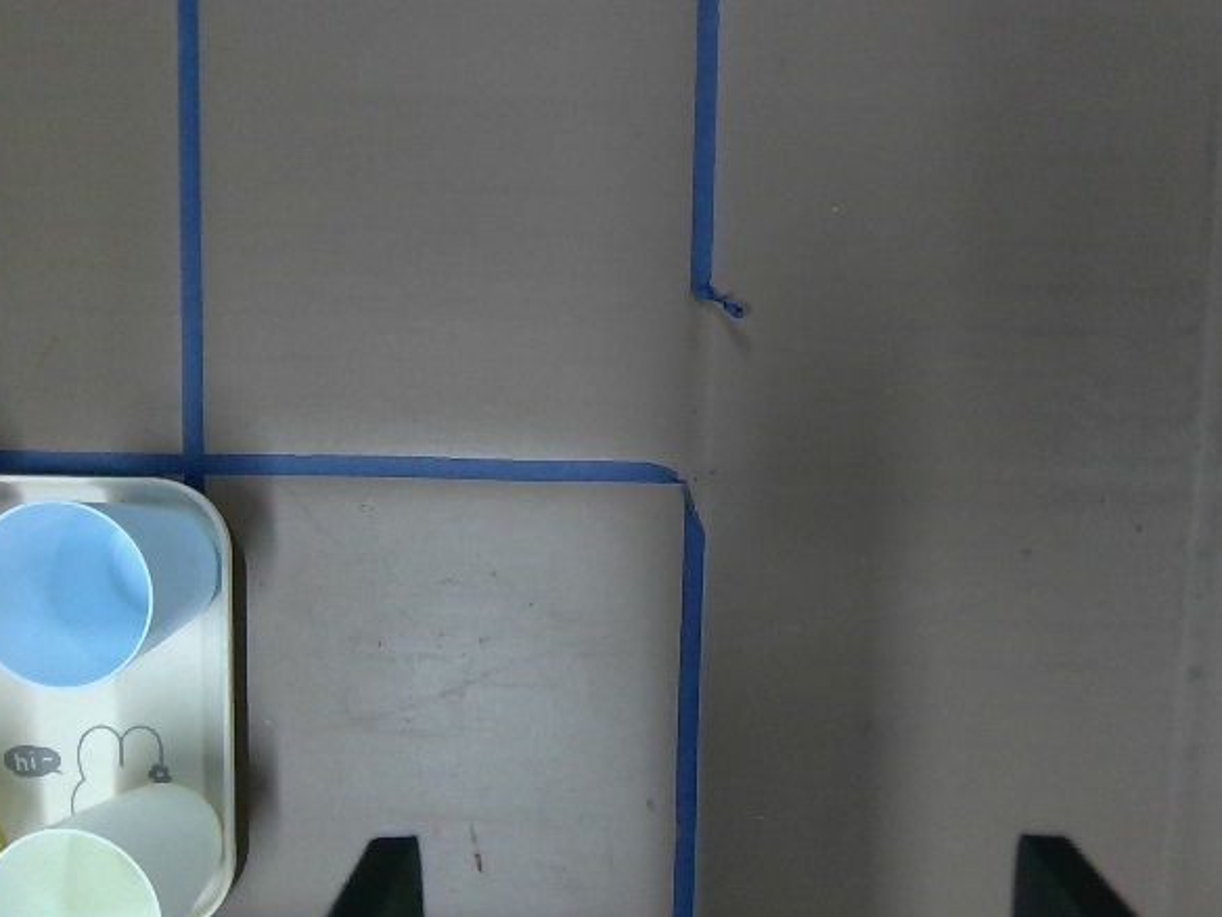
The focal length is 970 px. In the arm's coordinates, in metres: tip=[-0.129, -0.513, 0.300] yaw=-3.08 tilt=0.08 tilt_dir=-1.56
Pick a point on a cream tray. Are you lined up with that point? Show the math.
Cream tray: pixel (214, 694)
Going straight down, the gripper lands at: (681, 602)
Gap right in the picture ~ -0.229 m
Gap up in the picture ~ -0.040 m
Picture right, in the arm's axes = (cos(yaw), sin(yaw)) = (cos(-3.08), sin(-3.08)) = (-0.998, -0.062)
Picture up, in the arm's axes = (-sin(yaw), cos(yaw)) = (0.062, -0.998)
Move = gap right * picture right + gap up * picture up = -0.229 * (-0.998, -0.062) + (-0.040) * (0.062, -0.998) = (0.226, 0.054) m
New position = tip + move = (-0.129, -0.513) + (0.226, 0.054) = (0.097, -0.459) m
Distance to move = sqrt(0.226**2 + 0.054**2) = 0.232 m
Lined up (within 0.02 m)? 0.232 >= 0.02, so no
